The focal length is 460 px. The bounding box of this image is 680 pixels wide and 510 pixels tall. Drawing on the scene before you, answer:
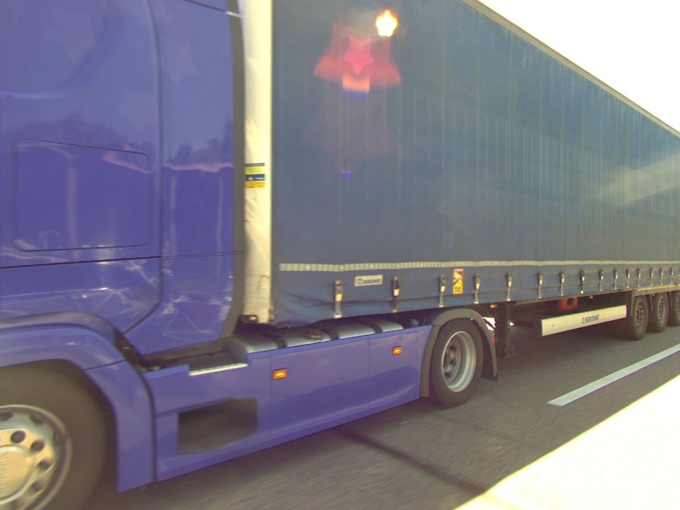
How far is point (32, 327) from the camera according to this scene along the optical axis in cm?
230

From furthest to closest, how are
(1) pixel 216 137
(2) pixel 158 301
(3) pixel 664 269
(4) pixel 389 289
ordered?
(3) pixel 664 269, (4) pixel 389 289, (1) pixel 216 137, (2) pixel 158 301

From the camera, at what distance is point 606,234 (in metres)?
7.03

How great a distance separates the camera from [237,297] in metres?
3.01

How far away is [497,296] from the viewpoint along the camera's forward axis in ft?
16.5

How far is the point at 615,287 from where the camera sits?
7.38 meters

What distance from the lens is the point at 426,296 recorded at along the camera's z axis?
14.0 feet

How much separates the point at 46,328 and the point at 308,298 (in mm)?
1635

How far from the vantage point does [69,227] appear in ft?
7.87

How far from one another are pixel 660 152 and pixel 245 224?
8.93m

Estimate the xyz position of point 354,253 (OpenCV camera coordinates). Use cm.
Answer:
(11, -1, 364)

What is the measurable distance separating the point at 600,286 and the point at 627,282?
1203 millimetres

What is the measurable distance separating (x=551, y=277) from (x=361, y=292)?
10.8 ft

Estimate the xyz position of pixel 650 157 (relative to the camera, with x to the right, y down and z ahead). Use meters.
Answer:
(5.57, -1.69, 8.39)

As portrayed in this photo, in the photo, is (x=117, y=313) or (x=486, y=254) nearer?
(x=117, y=313)

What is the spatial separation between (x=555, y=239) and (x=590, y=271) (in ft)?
3.65

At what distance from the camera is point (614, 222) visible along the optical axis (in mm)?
7264

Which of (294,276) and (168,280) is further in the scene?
(294,276)

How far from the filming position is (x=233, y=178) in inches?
119

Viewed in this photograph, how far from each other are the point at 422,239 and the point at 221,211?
6.31ft

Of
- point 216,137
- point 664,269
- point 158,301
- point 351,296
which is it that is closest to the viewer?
point 158,301

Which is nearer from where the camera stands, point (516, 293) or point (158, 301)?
point (158, 301)

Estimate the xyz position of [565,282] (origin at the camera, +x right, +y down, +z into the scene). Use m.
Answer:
(2.95, 0.35, 6.13)
